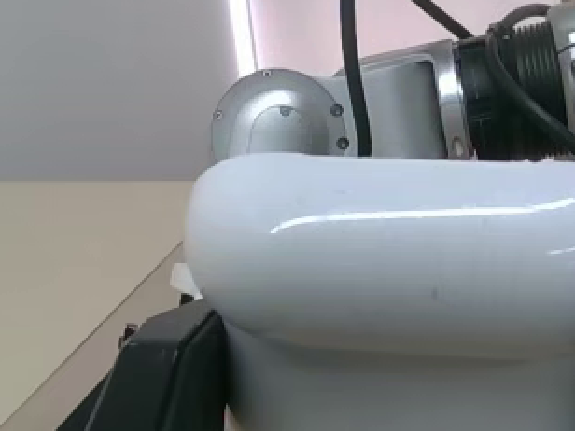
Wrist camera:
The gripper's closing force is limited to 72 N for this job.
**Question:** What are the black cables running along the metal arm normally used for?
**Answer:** Carrying power or signals

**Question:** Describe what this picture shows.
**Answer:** A large, glossy white rounded object fills much of the view, with a silver-grey robotic arm and black cables behind it and a dark block-like part at the lower left.

**Question:** Could you estimate how far the surface at x=486, y=153 is from the camera, in cm? Reply in plain English.
**Answer:** The surface at x=486, y=153 sits about 30.2 cm away.

**Question:** Now find how far the glossy white case seen at x=426, y=346 is from the surface at x=486, y=153. [cm] Reply in plain English.
**Answer:** Around 23.5 cm, point to point.

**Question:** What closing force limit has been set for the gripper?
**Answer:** 72 N

